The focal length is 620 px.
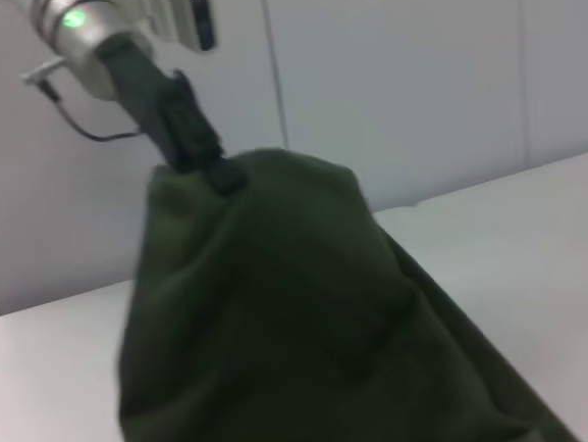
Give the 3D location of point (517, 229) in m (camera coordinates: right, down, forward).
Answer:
(0.252, 0.009, 0.703)

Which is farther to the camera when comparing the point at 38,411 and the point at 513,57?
the point at 513,57

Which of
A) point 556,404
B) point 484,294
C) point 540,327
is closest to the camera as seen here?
point 556,404

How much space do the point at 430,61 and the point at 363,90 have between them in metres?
0.111

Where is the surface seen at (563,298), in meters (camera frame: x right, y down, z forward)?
(0.222, 0.064, 0.515)

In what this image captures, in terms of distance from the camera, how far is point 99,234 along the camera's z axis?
79.0 cm

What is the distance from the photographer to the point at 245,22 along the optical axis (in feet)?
2.606

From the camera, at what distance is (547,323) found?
47.9 cm

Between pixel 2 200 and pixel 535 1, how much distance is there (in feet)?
2.584

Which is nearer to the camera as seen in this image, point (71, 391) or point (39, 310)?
point (71, 391)

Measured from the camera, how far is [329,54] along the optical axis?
839mm

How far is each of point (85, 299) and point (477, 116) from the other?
24.10 inches

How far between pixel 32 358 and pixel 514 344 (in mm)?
432

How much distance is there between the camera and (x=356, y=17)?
33.07 inches

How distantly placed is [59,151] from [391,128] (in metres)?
0.450

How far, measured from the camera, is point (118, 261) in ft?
2.640

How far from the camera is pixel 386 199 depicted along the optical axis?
91.2 centimetres

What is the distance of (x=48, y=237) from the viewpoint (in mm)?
771

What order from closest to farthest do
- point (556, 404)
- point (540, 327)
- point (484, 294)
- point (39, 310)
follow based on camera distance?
1. point (556, 404)
2. point (540, 327)
3. point (484, 294)
4. point (39, 310)

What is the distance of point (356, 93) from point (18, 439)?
602 mm

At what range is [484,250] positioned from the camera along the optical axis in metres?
0.658

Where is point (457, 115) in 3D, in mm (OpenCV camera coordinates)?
(243, -156, 921)
